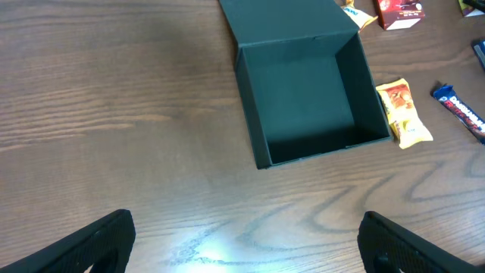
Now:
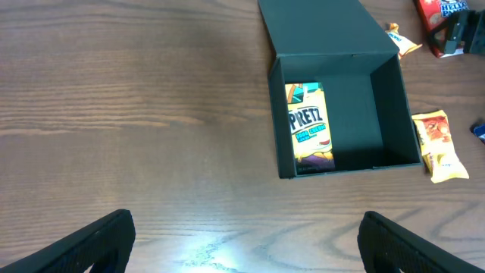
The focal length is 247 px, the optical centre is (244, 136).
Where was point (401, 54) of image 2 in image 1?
[359, 28]
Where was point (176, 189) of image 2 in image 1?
[150, 190]
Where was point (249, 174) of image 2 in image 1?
[224, 164]
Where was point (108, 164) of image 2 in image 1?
[75, 174]
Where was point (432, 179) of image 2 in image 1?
[400, 145]
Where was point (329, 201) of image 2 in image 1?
[306, 180]
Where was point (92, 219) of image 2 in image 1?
[65, 233]
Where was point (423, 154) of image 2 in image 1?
[390, 122]
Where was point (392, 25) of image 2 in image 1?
[348, 0]
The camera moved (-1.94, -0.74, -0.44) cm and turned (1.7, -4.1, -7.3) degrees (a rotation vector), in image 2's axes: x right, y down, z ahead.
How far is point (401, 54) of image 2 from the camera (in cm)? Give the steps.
Match in image 1: (359, 28)
Lens distortion: small
Corrected for the turn = (359, 28) rotated by (-1.7, 4.1, 7.3) degrees = (393, 50)
Disparity in x = 393 − 401 = -8 px, too small to triangulate
Estimated depth ≈ 45.0 cm
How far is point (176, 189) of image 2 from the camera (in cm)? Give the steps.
Match in image 1: (150, 190)
Lens distortion: small
Corrected for the turn = (150, 190) rotated by (-1.7, 4.1, 7.3) degrees = (163, 185)
Disparity in x = 163 − 176 = -13 px
Pixels from centre = 163 − 244 = -81 px
Depth = (focal length × move right − pixels from centre × move ahead) ÷ disparity = (247 × (-1.94) − (-81) × (-0.44)) ÷ (-13) = (-479.18 − 35.64) ÷ (-13) = -514.82 ÷ (-13) = 39.6 cm
